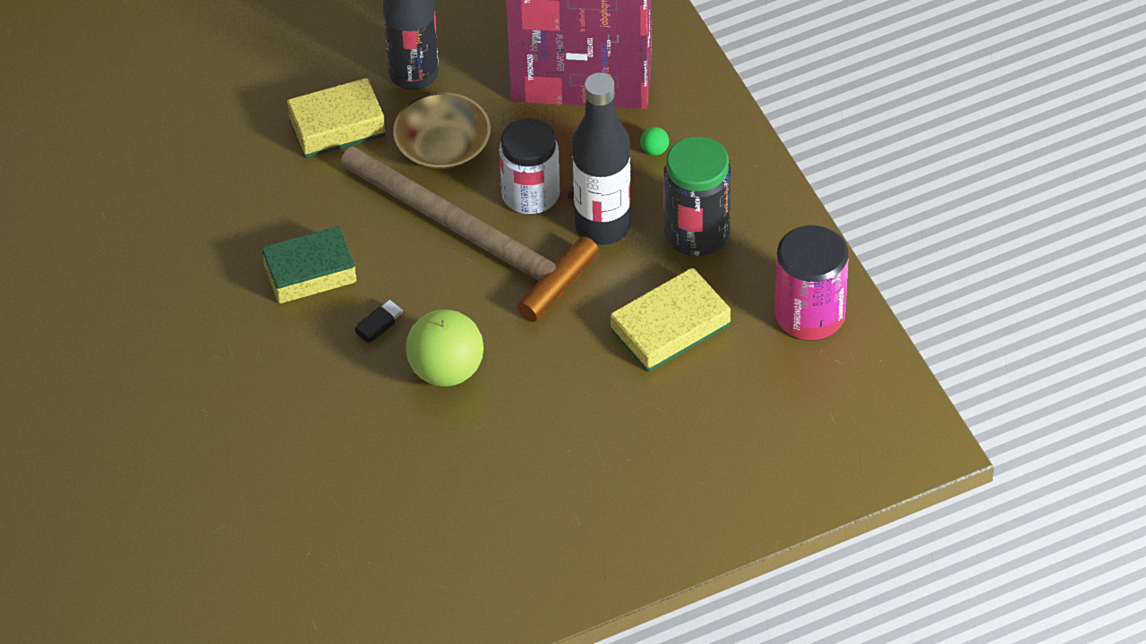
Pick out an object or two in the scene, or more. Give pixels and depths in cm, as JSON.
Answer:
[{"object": "ball", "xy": [654, 140], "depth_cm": 453.4}, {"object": "hammer", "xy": [482, 234], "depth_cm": 446.5}]

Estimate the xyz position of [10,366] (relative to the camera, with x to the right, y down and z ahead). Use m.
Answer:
(-0.591, 0.047, 4.402)

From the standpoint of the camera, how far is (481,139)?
4555 millimetres

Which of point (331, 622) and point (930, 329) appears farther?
point (930, 329)

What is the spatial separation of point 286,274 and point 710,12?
1.42 metres

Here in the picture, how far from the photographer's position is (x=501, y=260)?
176.12 inches

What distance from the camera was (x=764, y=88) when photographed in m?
5.62

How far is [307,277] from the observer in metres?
4.42

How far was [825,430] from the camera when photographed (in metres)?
4.33

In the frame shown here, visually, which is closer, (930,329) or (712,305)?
(712,305)

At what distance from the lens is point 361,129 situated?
4556 millimetres

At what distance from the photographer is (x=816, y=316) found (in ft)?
14.31

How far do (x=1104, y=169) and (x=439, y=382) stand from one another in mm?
1477

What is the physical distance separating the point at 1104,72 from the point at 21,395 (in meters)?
1.84

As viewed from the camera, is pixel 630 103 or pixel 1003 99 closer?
pixel 630 103

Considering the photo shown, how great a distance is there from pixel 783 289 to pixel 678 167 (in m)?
0.17

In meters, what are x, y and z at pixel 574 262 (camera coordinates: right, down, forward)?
(0.001, -0.063, 4.439)

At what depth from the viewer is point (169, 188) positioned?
14.903 feet
